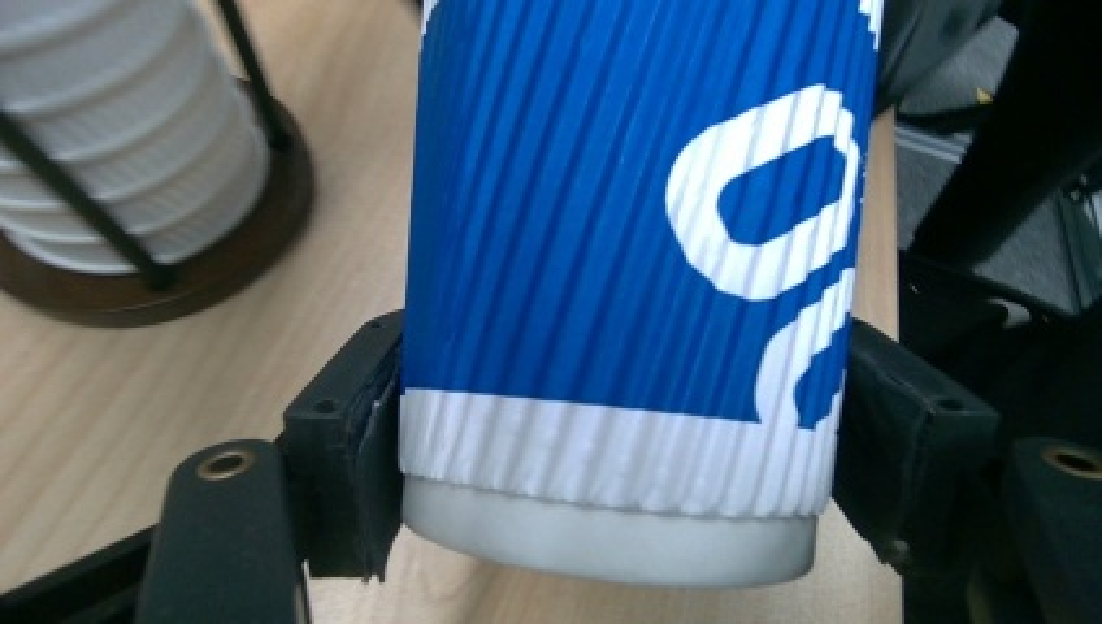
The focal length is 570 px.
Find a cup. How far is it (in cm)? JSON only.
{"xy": [625, 261], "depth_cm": 5.7}
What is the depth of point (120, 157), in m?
0.142
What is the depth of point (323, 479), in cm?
6.6
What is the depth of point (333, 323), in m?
0.185
